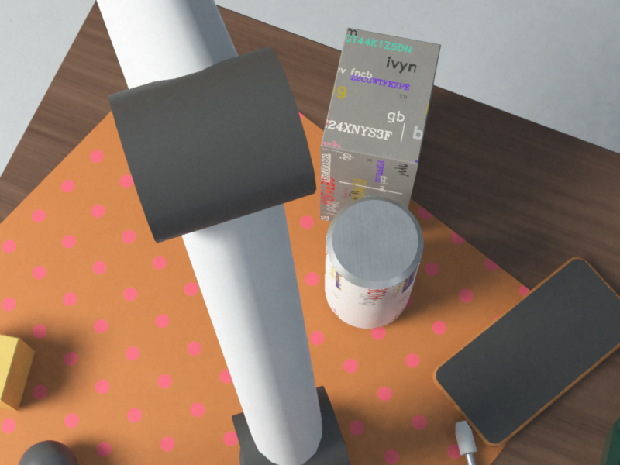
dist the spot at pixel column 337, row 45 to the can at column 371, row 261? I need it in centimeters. 106.8 cm
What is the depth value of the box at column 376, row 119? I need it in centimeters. 73.9 cm
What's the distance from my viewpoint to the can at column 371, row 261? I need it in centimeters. 73.8 cm
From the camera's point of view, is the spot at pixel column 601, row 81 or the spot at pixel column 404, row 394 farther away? The spot at pixel column 601, row 81
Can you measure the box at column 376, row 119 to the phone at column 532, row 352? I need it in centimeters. 22.8 cm
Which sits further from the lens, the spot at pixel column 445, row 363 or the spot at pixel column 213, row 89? The spot at pixel column 445, row 363
